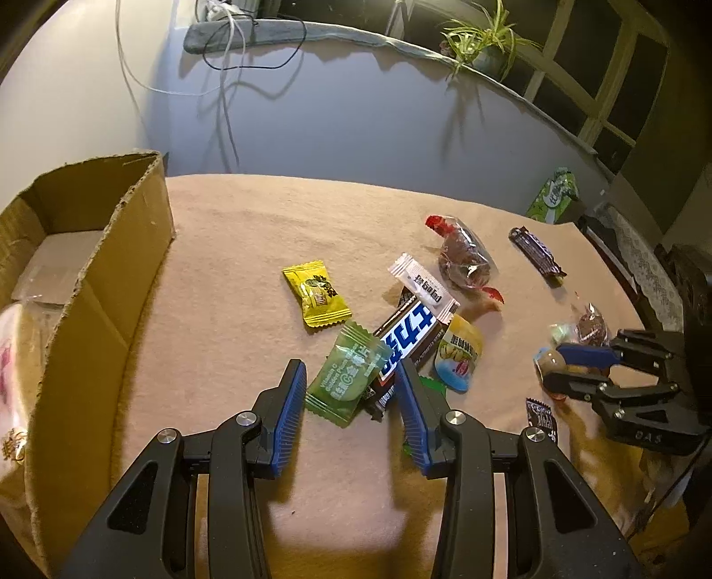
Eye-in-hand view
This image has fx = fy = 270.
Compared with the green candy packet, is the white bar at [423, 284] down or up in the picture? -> up
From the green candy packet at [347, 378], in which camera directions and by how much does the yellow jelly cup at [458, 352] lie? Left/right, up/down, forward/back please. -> right: 6.0 centimeters, up: 0.5 centimeters and forward: 2.3 centimeters
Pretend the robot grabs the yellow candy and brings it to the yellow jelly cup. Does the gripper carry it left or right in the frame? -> right
